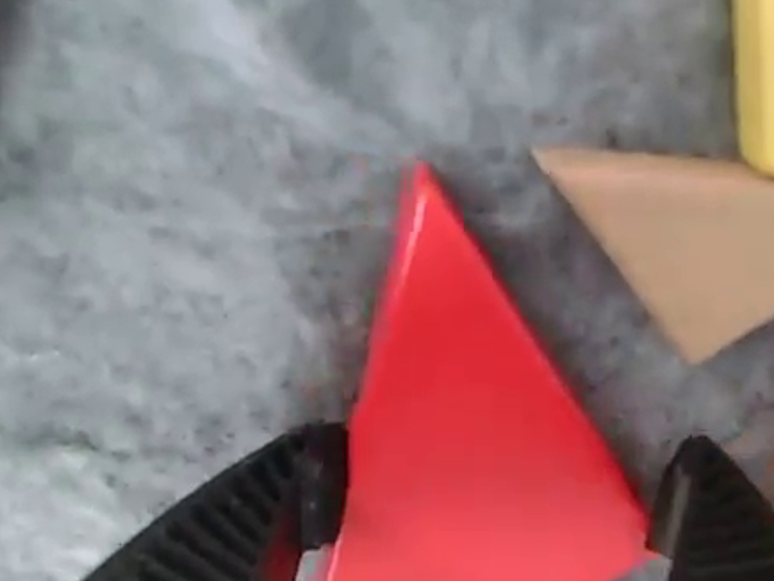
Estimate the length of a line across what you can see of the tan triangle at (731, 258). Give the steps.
Real size ≈ 2.3 cm
Edge pixels: (722, 348), (742, 165)
Size in pixels = √((742 − 722)² + (348 − 165)²) = 184 px
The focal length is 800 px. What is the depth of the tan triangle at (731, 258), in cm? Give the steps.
Distance from the camera = focal length × real size ÷ size in pixels = 800 × 2.3 ÷ 184 = 10.0 cm
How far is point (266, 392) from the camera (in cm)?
11.4
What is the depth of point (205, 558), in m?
0.094
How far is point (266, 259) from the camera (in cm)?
10.5
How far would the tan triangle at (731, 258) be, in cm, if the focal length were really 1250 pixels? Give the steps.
Distance from the camera = focal length × real size ÷ size in pixels = 1250 × 2.3 ÷ 184 = 15.6 cm
